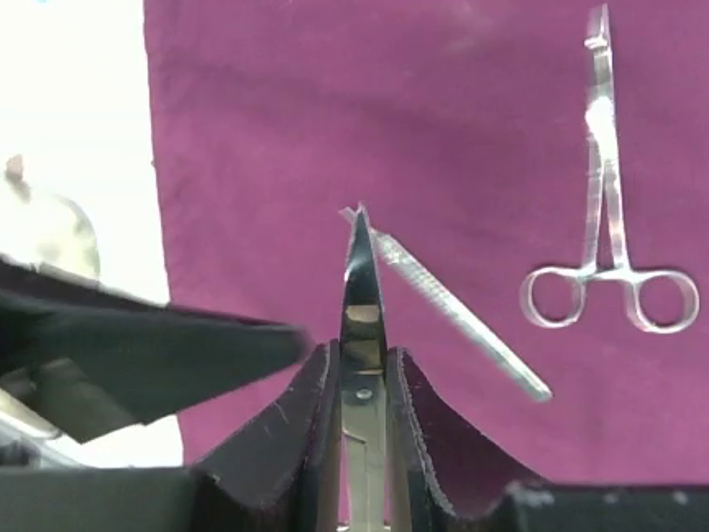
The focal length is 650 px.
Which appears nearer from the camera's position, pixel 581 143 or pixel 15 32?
pixel 581 143

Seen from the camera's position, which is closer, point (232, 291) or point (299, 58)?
point (299, 58)

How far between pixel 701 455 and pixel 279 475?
0.845ft

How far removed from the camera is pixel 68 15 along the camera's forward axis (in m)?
0.31

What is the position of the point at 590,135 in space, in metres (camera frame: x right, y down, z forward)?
(0.085, -0.047, 0.232)

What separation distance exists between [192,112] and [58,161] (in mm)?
104

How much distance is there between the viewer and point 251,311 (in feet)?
1.11

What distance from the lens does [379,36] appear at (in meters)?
0.25

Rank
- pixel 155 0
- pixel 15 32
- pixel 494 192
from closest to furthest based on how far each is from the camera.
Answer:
pixel 494 192 < pixel 155 0 < pixel 15 32

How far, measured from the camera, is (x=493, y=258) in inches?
10.62

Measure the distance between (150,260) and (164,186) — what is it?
0.05 meters

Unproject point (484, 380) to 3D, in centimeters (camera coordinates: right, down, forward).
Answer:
(6.1, 5.3, 29.9)

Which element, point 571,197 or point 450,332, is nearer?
point 571,197

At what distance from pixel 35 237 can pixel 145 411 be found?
0.752ft

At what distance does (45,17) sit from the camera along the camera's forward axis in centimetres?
31.2

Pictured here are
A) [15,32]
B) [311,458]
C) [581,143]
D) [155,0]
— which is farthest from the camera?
[15,32]

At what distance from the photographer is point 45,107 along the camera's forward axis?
1.108 ft

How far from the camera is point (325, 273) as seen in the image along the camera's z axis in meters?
0.31

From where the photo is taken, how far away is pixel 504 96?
238 mm

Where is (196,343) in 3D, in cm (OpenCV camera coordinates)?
(-4.2, 2.1, 17.4)

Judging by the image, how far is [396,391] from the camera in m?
0.11

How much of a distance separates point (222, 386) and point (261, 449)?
0.11 metres

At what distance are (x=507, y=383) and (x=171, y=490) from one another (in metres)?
0.28
